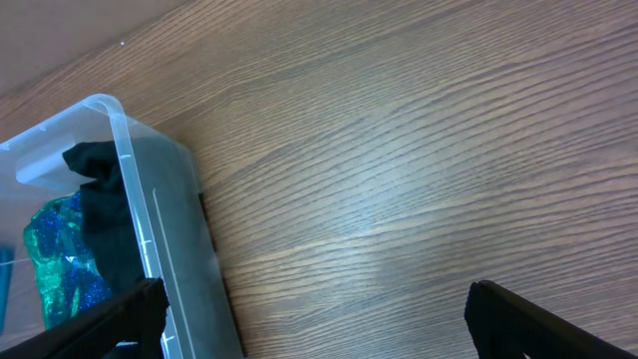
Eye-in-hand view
To center the gripper on the black cloth @ [110, 238], go left or right? Use a full sentence.
Compared with the jaws, the black cloth @ [110, 238] is off to the left.
how far away is the black cloth @ [110, 238] from the camera in this shot
Use a full sentence.
The distance from the camera to the black cloth @ [110, 238] is 34.7 cm.
